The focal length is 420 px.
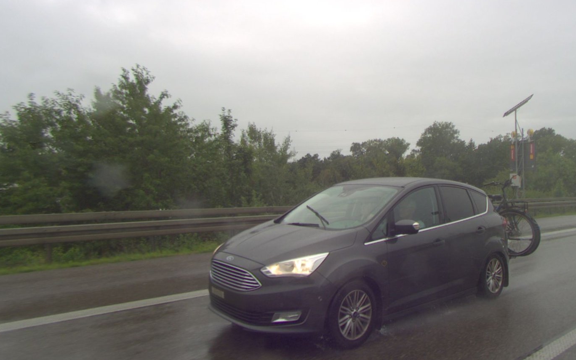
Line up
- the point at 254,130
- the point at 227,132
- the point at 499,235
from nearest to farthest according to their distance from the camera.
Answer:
the point at 499,235 → the point at 227,132 → the point at 254,130

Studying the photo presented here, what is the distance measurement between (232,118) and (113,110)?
5656mm

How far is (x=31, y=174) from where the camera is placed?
13757 millimetres

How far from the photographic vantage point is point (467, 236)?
16.3ft

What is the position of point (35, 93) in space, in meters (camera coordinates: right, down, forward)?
(-9.32, -3.09, 16.26)

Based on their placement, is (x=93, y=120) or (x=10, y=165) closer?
(x=10, y=165)

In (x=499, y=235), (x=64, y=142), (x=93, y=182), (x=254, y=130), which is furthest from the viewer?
(x=254, y=130)

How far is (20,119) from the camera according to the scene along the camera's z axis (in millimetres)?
15957

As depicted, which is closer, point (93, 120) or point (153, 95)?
point (153, 95)

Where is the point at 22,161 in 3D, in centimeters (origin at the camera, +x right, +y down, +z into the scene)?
(-758, -50, 1257)

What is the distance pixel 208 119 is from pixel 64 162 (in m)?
5.48

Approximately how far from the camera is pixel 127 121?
1544cm

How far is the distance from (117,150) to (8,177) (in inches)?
127

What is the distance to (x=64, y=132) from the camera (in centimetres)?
1433

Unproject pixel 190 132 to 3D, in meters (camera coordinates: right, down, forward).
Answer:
(-4.12, -1.93, 18.23)

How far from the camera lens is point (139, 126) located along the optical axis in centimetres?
1550

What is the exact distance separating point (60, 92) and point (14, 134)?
2054 millimetres

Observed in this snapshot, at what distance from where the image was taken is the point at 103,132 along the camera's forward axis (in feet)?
51.6

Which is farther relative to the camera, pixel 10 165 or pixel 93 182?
pixel 93 182

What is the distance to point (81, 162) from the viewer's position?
46.5 ft

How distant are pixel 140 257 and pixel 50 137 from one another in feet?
28.0

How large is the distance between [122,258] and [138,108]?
6719 mm

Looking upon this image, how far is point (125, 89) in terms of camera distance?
593 inches
